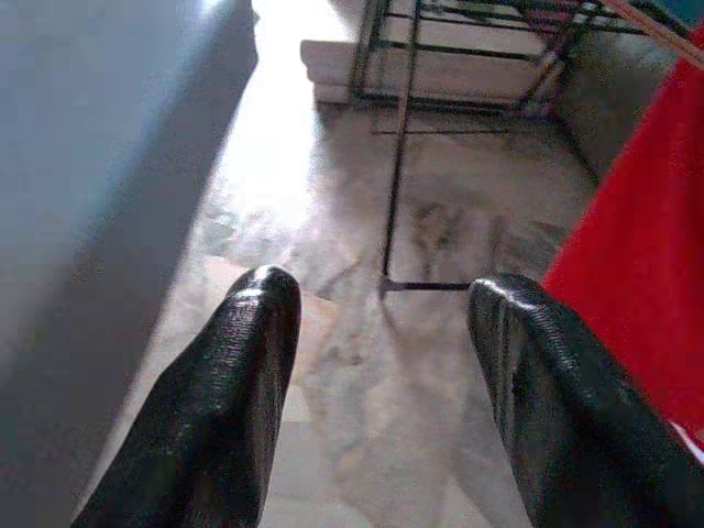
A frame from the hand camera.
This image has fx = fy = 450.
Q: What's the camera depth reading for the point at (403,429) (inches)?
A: It's roughly 31.4in from the lens.
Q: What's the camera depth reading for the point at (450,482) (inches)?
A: It's roughly 29.6in from the lens.
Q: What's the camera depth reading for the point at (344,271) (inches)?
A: It's roughly 39.9in from the lens.
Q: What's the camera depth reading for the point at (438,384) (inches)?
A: It's roughly 33.9in from the lens.
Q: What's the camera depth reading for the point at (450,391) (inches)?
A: It's roughly 33.7in from the lens.
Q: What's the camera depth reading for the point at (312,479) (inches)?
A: It's roughly 28.5in from the lens.
